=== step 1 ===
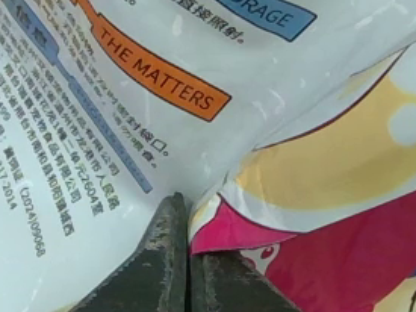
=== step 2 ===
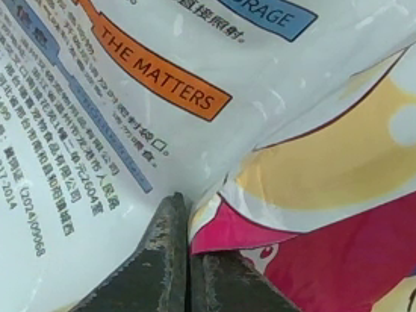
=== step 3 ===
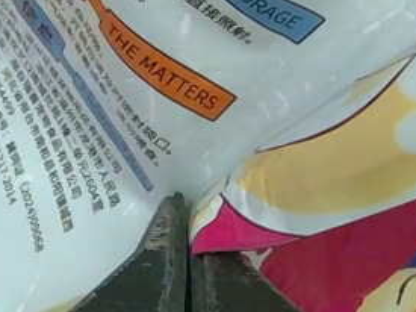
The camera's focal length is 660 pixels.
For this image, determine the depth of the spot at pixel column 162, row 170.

approx. 13.6 cm

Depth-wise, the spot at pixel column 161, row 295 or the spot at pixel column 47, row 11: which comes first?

the spot at pixel column 161, row 295

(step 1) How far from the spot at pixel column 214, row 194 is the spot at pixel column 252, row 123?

approx. 1.7 cm

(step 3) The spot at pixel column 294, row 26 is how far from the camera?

approx. 11.5 cm

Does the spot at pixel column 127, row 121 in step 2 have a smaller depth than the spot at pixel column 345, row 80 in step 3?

no

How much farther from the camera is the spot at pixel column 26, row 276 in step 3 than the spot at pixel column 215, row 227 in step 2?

4.0 cm

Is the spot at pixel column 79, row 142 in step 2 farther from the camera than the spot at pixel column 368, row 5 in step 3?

yes

